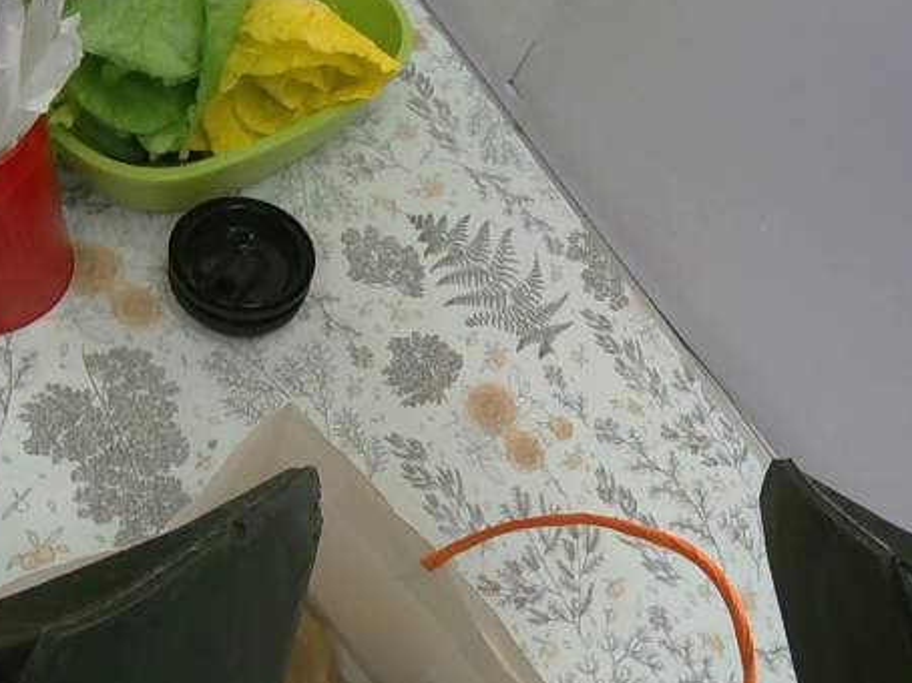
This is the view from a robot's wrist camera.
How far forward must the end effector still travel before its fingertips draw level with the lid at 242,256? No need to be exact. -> 32 centimetres
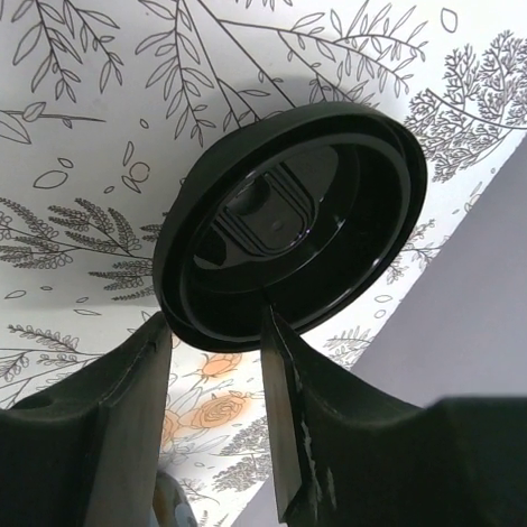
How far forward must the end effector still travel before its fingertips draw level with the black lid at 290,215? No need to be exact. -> 2 centimetres
